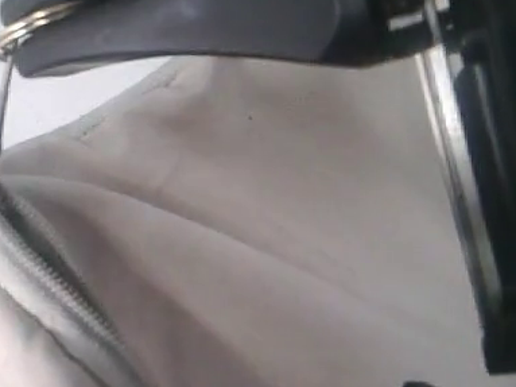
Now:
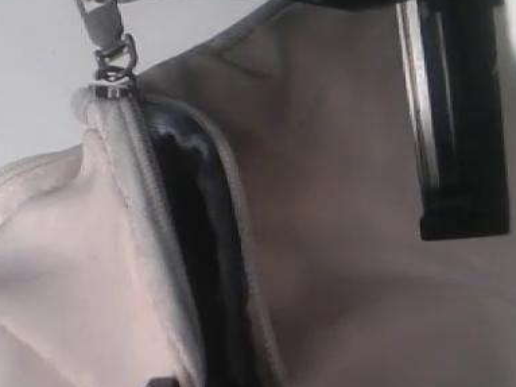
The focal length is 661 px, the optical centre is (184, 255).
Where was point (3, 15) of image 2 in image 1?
out of view
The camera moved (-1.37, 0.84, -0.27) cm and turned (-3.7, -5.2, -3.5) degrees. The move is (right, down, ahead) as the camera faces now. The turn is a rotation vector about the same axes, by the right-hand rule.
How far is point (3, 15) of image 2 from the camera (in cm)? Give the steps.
Same point in image 1: out of view, so can't triangulate
Depth by eye ~ 46.7 cm
